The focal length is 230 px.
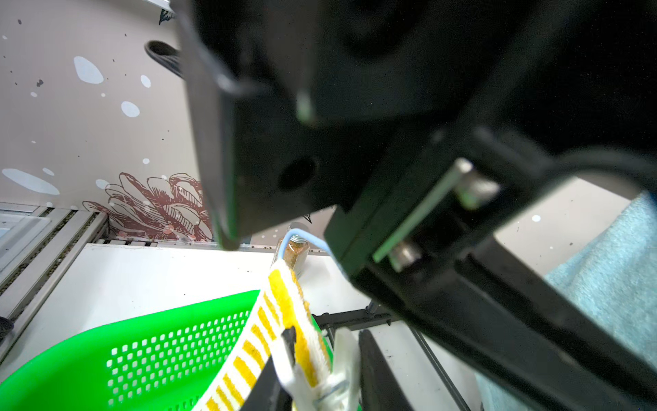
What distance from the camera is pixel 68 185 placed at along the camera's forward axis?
15.65 inches

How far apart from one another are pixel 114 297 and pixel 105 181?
204mm

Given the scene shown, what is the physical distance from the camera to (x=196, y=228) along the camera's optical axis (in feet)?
1.68

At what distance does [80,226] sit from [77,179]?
0.249 feet

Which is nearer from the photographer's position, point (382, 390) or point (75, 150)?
point (382, 390)

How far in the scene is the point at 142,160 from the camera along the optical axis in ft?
1.36

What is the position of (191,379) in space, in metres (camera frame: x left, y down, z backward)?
(0.161, 0.196, -0.274)

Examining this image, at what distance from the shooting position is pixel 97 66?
335 millimetres

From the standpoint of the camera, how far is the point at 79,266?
0.34 meters

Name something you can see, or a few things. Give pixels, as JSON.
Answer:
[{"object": "white plastic peg", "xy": [343, 362]}]

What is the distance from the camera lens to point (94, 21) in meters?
0.31

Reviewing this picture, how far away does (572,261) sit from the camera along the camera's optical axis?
0.28m

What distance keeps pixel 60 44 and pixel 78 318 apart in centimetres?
34.2

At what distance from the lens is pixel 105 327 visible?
21.3 cm

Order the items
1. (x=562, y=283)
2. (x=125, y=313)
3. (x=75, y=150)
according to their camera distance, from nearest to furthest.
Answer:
(x=562, y=283) < (x=125, y=313) < (x=75, y=150)

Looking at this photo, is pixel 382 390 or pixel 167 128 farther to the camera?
pixel 167 128

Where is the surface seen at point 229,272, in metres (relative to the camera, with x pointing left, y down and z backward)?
(0.185, 0.122, -0.436)
